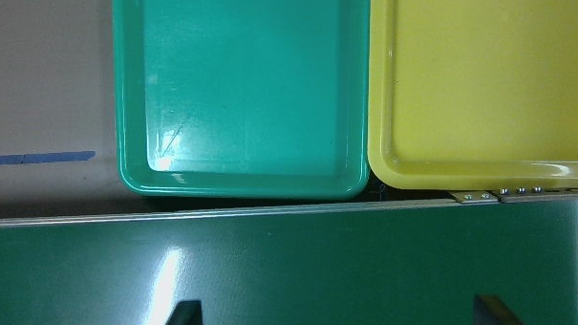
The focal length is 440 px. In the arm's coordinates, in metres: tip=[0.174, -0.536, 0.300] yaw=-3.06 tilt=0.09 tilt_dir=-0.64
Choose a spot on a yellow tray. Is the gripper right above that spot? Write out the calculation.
Yellow tray: pixel (487, 22)
Going straight down, the gripper lands at: (333, 190)
Gap right in the picture ~ 0.153 m
Gap up in the picture ~ 0.161 m
Picture right, in the arm's axes = (cos(yaw), sin(yaw)) = (cos(-3.06), sin(-3.06)) = (-0.997, -0.082)
Picture up, in the arm's axes = (-sin(yaw), cos(yaw)) = (0.082, -0.997)
Move = gap right * picture right + gap up * picture up = 0.153 * (-0.997, -0.082) + 0.161 * (0.082, -0.997) = (-0.139, -0.173) m
New position = tip + move = (0.174, -0.536) + (-0.139, -0.173) = (0.035, -0.709) m
Distance to move = sqrt((-0.139)**2 + (-0.173)**2) = 0.222 m
Lined up (within 0.02 m)? 0.222 >= 0.02, so no
